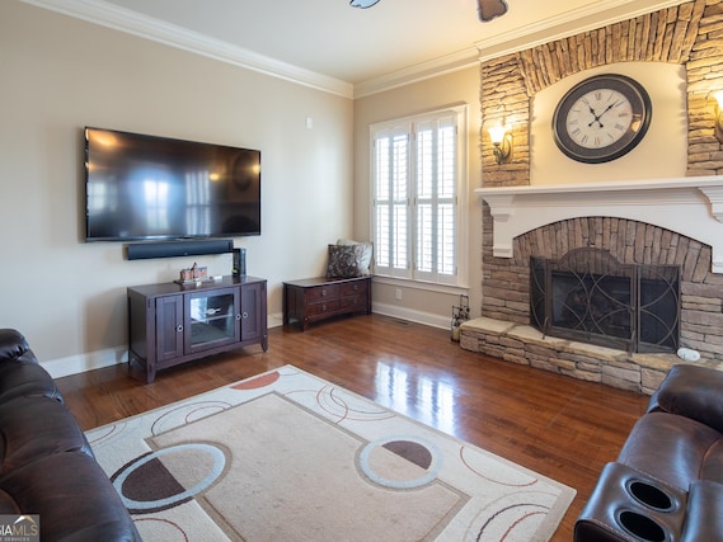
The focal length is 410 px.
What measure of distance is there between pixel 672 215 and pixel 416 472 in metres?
2.77

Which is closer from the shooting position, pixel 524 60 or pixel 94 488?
pixel 94 488

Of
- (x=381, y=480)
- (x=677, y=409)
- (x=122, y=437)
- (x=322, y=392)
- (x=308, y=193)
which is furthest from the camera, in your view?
(x=308, y=193)

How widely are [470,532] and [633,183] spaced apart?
9.22 feet

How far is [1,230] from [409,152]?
3.94 m

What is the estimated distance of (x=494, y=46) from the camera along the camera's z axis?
13.4 feet

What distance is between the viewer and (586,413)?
276 centimetres

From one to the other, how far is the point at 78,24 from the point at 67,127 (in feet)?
2.70

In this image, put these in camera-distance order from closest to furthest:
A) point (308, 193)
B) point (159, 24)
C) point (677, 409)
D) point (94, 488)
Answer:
point (94, 488), point (677, 409), point (159, 24), point (308, 193)

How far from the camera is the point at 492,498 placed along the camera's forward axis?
192 centimetres

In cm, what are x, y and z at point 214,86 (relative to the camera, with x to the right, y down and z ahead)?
(-148, -185, 416)

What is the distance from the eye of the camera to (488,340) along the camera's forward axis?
3885mm

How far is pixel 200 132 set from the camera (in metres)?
4.09

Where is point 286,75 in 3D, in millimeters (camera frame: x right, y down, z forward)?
(-862, -2260, 4773)

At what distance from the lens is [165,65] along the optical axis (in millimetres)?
3820

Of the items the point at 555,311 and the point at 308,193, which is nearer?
the point at 555,311

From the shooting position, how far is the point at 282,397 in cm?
298

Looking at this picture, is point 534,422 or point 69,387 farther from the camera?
point 69,387

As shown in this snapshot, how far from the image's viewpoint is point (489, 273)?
4317 mm

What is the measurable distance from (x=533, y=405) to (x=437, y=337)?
1724 millimetres

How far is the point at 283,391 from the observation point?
3095mm

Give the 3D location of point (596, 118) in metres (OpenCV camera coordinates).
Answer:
(2.01, -1.30, 3.51)

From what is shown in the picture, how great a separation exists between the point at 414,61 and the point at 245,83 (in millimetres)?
1900
